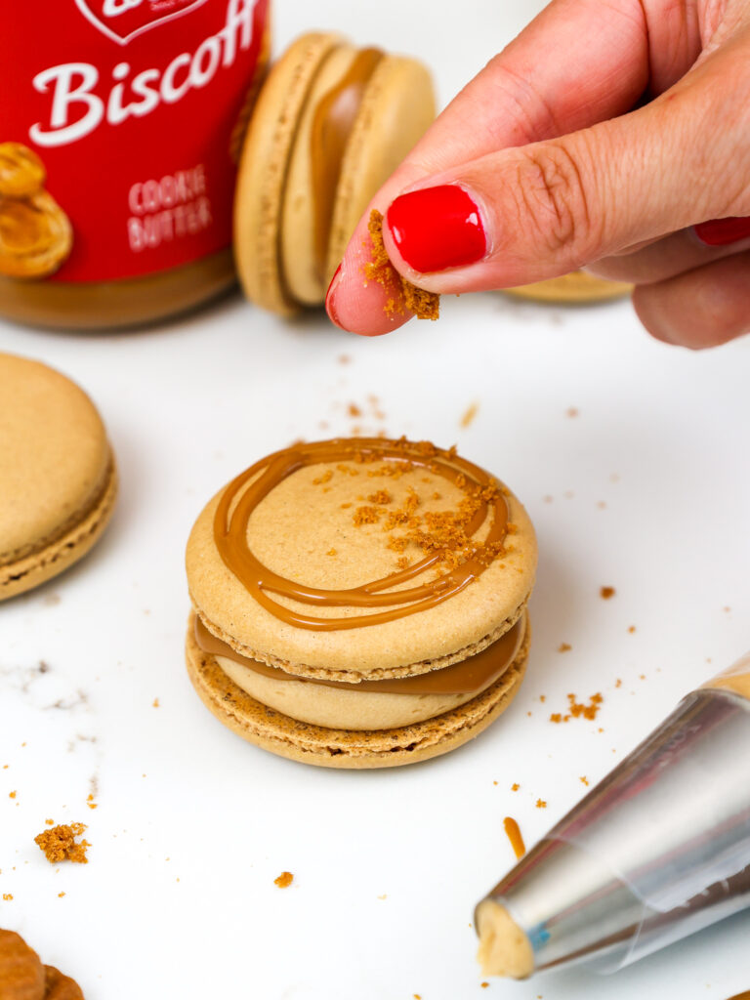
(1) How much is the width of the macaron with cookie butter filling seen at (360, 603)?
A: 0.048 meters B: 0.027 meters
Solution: A
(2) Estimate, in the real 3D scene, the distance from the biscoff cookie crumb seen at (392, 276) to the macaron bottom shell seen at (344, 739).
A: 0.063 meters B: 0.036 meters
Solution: A
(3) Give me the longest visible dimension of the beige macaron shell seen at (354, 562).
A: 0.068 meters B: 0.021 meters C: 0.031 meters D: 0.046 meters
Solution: D
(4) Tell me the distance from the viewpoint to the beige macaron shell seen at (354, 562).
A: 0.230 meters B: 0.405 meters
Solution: A
